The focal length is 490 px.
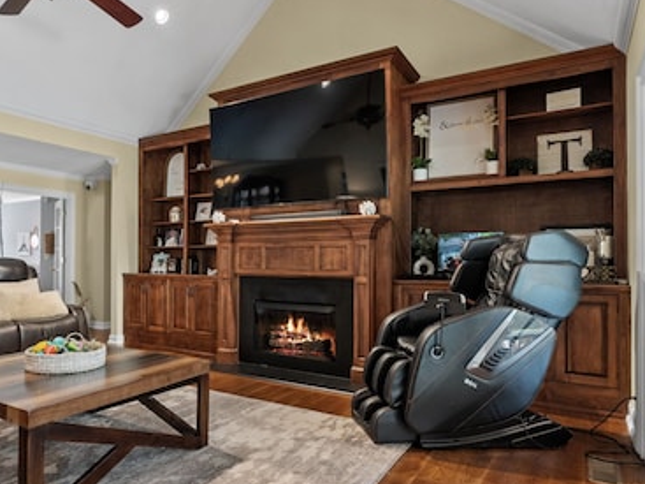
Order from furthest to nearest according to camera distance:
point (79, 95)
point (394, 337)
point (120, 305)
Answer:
point (120, 305), point (79, 95), point (394, 337)

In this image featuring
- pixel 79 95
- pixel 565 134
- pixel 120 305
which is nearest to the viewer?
pixel 565 134

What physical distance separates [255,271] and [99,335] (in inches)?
130

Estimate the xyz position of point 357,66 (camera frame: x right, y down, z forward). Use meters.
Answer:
(0.27, -1.51, 4.31)

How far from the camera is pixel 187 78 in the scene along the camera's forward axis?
18.2 feet

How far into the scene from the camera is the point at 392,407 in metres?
2.81

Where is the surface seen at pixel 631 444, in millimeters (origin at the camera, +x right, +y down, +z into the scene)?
(1690, 1130, 2980)

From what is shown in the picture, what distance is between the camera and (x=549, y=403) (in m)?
3.58

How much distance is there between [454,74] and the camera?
454cm

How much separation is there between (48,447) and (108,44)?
377 centimetres

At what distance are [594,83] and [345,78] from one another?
1.88 metres

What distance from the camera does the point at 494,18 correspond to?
445 centimetres

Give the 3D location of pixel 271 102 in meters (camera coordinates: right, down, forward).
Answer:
(-0.51, -1.32, 4.64)

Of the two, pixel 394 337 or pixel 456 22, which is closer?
pixel 394 337

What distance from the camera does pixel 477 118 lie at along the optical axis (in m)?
4.28

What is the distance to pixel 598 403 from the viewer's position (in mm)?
3453

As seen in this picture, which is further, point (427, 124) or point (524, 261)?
point (427, 124)

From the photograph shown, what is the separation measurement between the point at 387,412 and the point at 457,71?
313 centimetres

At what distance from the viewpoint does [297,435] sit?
2.87 meters

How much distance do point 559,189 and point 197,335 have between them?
3.58 meters

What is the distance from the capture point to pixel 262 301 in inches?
179

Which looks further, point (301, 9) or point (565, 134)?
point (301, 9)

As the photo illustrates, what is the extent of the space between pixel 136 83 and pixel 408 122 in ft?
9.78
